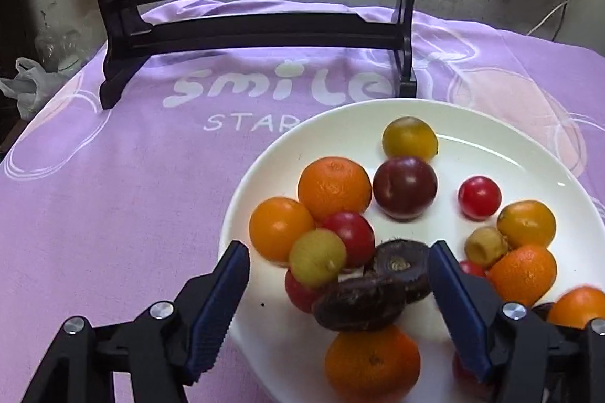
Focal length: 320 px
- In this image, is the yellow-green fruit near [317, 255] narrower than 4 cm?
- yes
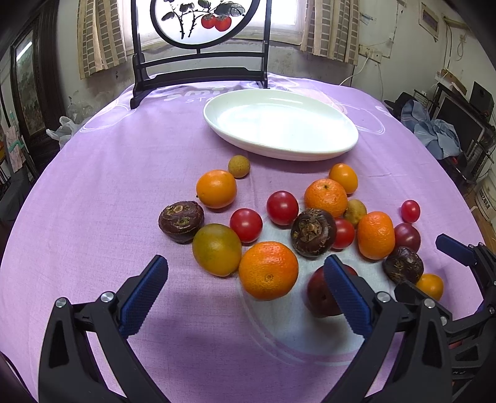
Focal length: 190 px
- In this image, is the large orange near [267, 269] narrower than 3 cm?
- no
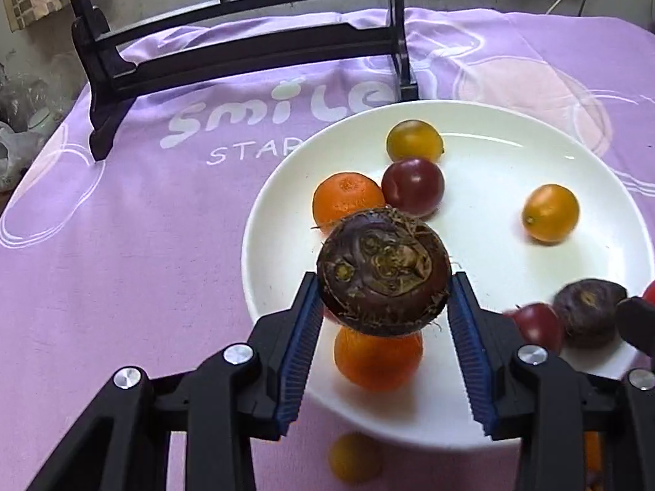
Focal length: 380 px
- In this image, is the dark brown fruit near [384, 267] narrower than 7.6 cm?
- yes
